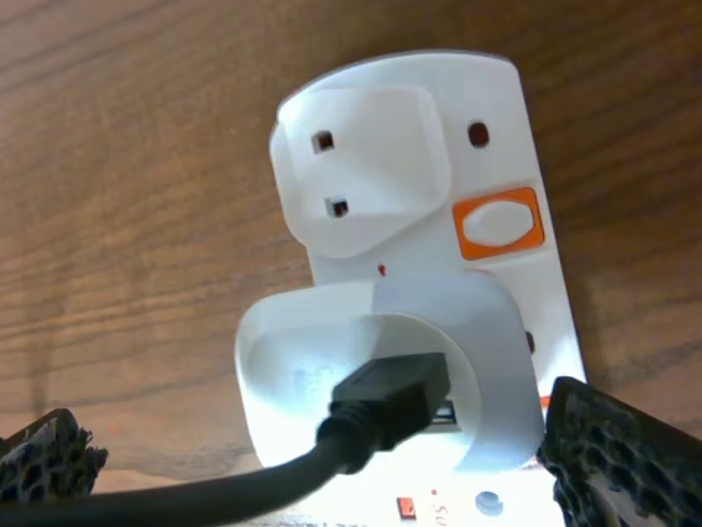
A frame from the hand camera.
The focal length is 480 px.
Tell me which way, left or right, the TCP should go for the plug at (363, 169). right
How far is the plug at (363, 169) from the tool's pointing line, up or down, in the wrist camera image in inches? up by 1.6
Determine the axial distance between the fingertips and the plug at (363, 169). Give it in inches. Just the number. 2.1
